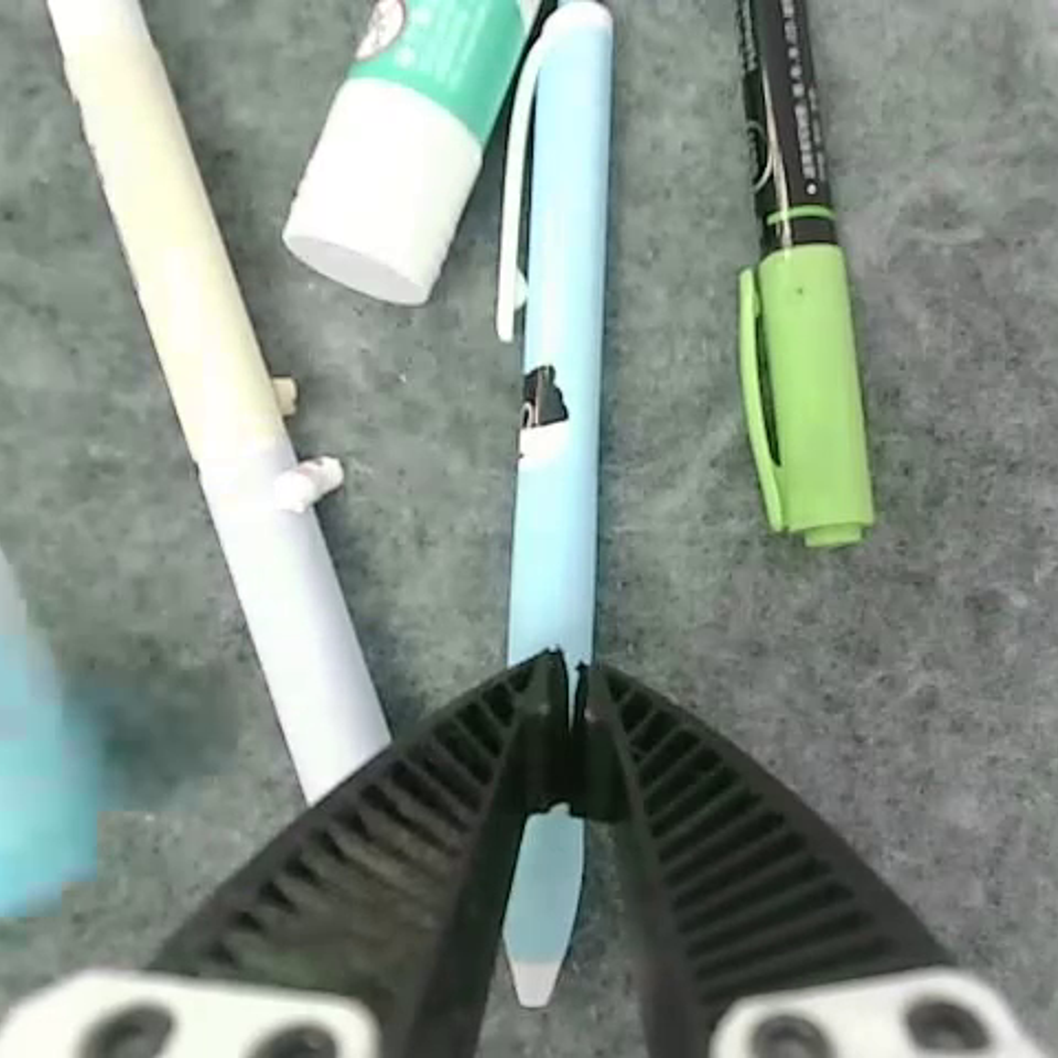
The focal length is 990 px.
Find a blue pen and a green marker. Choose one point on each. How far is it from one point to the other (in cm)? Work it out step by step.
Blue pen: pixel (556, 331), depth ≈ 13.6 cm
Green marker: pixel (801, 331), depth ≈ 13.8 cm
Offset across the image ≈ 3.4 cm
Depth offset = 13.8 - 13.6 = 0.2 cm
Straight-line distance = √(offset across the image² + depth offset²) = √(3.4² + 0.2²) = 3.4 cm
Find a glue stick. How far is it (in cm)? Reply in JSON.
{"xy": [417, 155], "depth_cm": 12.7}
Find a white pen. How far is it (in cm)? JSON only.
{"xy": [210, 375], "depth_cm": 12.9}
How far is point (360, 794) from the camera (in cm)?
10.0
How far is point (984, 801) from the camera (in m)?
0.142
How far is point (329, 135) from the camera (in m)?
0.129
